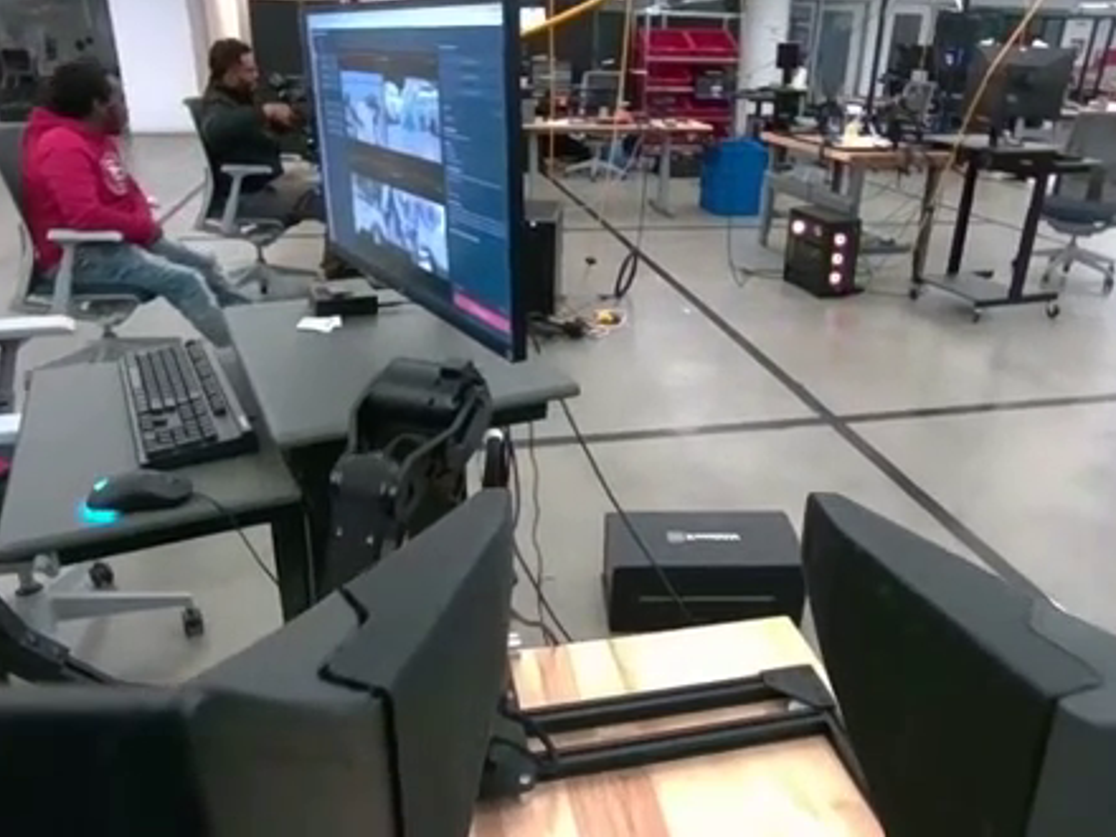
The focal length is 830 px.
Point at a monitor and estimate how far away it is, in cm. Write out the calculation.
Position in the image: (414, 59)
Opposite edges: (411, 2), (419, 304)
Size in the image = √((419 - 411)² + (304 - 2)²) = 302 px
True size ≈ 41.0 cm
Distance = focal length · true size / size in the image = 830 · 41.0 / 302 = 112.7 cm
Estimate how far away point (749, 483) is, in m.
3.060
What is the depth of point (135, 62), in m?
5.112
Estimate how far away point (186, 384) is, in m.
1.329
